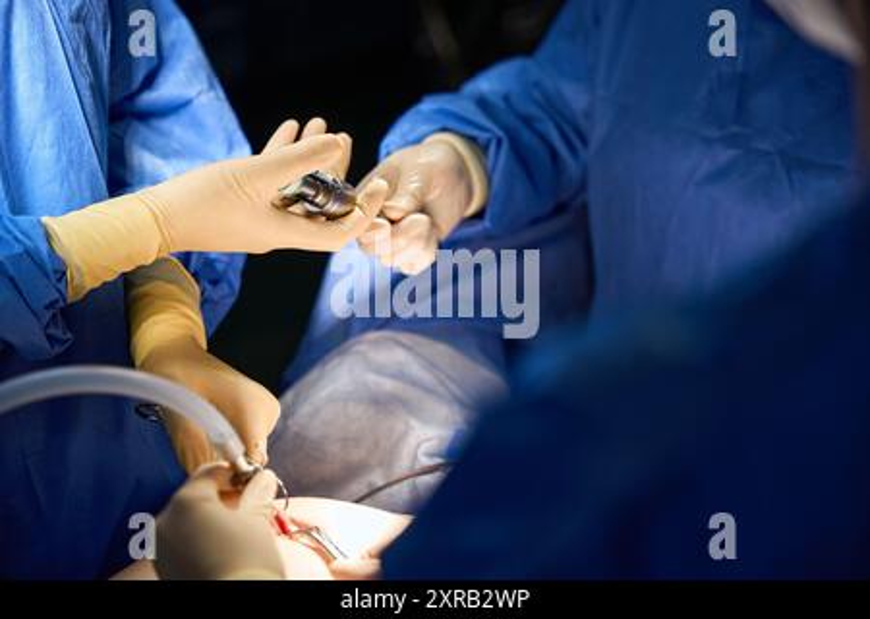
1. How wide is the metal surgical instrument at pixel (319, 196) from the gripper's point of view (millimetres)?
30 mm.
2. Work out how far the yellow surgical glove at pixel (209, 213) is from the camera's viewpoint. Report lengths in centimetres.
166.4 cm.
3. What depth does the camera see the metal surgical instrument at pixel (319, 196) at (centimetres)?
166.7 cm.
